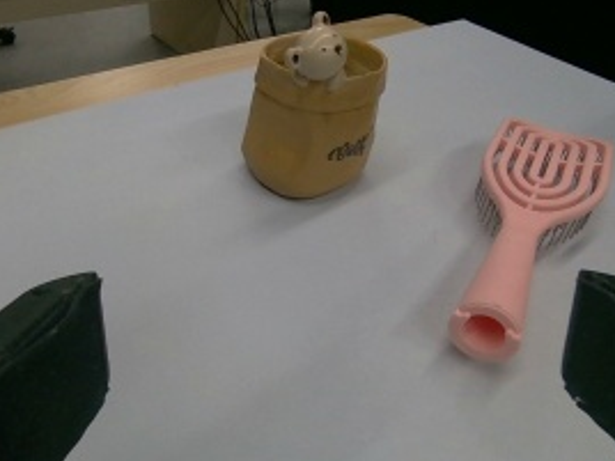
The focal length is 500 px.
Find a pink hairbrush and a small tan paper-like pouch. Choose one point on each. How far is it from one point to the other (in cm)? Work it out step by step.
Pink hairbrush: at (522, 221), depth ≈ 28.0 cm
Small tan paper-like pouch: at (315, 115), depth ≈ 27.6 cm
Gap across the image ≈ 13.0 cm
Depth gap = 28.0 - 27.6 = 0.4 cm
Straight-line distance = sqrt(gap across the image^2 + depth gap^2) = sqrt(13.0^2 + 0.4^2) = 13.0 cm
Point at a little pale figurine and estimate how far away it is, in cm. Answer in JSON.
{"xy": [317, 51], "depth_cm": 24.6}
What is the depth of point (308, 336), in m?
0.238
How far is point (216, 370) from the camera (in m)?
0.220
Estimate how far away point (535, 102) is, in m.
0.456
